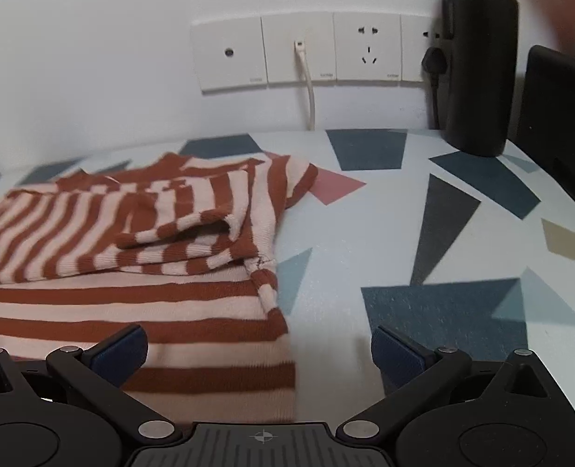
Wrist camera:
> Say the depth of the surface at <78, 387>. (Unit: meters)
0.064 meters.
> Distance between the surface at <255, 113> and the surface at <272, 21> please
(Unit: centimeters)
12.6 centimeters.
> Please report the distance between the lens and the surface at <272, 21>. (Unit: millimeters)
364 millimeters.
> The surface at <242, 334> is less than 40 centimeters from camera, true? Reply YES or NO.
YES.
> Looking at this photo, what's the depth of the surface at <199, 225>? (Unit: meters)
0.241 meters.
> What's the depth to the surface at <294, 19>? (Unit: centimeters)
36.3 centimeters.
